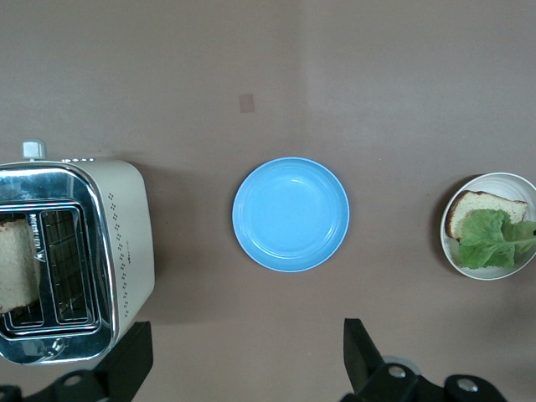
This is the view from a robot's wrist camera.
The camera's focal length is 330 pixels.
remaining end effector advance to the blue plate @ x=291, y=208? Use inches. 15.9 inches
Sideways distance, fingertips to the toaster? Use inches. 8.1 inches left
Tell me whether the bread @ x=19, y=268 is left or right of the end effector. left
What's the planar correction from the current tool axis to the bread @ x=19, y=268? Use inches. 11.1 inches left; 1.2 inches down
